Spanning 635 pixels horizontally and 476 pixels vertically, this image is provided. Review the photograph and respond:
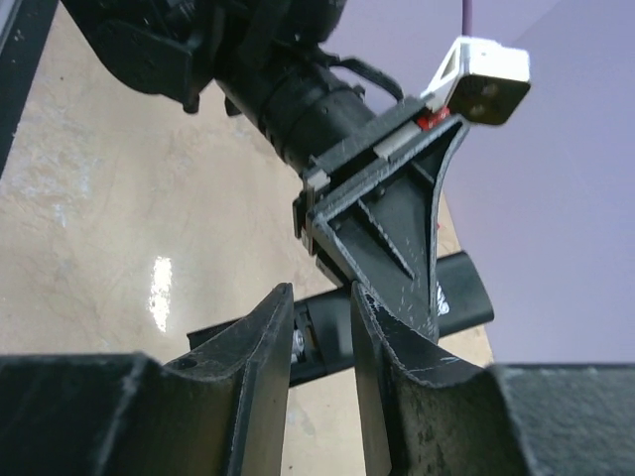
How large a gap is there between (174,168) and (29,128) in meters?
0.156

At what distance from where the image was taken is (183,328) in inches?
16.45

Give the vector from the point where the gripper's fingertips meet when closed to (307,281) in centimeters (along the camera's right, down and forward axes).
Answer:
(-2.3, 3.2, 38.2)

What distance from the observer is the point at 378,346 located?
0.279ft

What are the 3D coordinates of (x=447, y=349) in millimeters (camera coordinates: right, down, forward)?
(194, 167, 615)

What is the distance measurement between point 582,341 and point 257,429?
0.625 m

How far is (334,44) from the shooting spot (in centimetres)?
68.5

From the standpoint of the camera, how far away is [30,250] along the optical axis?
376mm

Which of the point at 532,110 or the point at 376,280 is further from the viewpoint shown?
the point at 532,110

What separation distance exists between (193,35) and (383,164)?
12.6 cm

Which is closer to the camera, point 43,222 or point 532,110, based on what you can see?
point 43,222

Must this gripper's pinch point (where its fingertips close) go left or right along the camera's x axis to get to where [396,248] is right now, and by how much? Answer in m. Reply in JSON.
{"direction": "right", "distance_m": 0.036}

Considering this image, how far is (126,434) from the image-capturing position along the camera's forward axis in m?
0.033

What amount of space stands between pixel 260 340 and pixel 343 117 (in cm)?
15.0

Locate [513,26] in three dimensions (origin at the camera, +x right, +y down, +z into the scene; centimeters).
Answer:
(34.1, -39.5, 70.0)

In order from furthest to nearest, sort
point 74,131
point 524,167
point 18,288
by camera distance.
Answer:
point 524,167 > point 74,131 > point 18,288

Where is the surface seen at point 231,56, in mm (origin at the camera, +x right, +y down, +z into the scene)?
(-55, -109, 226)

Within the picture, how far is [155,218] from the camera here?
458mm

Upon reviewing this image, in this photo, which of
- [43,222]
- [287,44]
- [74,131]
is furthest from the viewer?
[74,131]

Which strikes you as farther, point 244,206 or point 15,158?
point 244,206

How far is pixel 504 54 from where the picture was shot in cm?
22.0

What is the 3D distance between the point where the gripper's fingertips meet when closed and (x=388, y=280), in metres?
0.050

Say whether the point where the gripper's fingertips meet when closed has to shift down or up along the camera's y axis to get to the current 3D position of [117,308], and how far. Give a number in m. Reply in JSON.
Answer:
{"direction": "down", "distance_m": 0.048}

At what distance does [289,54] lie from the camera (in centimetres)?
21.7

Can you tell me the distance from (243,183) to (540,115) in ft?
1.695

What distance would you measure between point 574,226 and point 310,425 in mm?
485

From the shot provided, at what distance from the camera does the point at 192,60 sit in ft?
0.693
